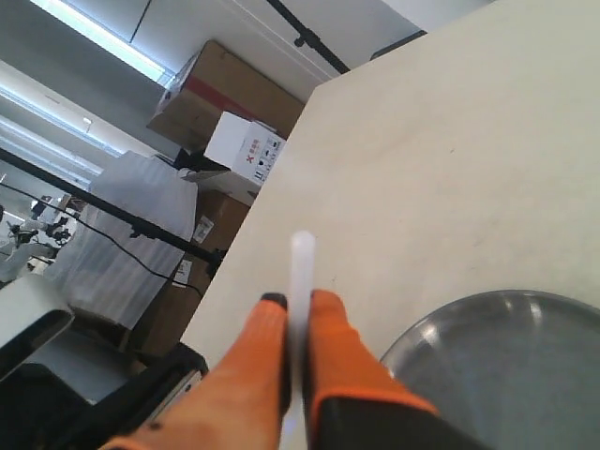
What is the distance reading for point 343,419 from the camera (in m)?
0.066

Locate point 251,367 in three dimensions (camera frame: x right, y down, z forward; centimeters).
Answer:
(-0.8, 2.8, 8.1)

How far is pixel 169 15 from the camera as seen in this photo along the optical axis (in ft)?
7.942

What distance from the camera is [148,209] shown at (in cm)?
175.4

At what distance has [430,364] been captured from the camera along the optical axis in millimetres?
355

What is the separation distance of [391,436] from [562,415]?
263 mm

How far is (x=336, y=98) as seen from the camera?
84.3cm

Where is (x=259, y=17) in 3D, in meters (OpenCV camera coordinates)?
(-0.182, -0.855, 2.118)

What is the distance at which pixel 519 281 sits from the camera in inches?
13.29

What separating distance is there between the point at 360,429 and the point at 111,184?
1.839 m

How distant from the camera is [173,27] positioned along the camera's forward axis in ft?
8.154

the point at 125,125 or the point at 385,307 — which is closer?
the point at 385,307

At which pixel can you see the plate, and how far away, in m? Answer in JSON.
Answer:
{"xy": [526, 376], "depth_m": 0.295}

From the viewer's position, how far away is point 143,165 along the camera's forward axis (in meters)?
1.931

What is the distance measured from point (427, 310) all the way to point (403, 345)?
3.8 centimetres

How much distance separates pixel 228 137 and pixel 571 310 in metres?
1.713

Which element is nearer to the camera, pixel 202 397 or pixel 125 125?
pixel 202 397

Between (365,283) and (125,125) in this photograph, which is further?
(125,125)
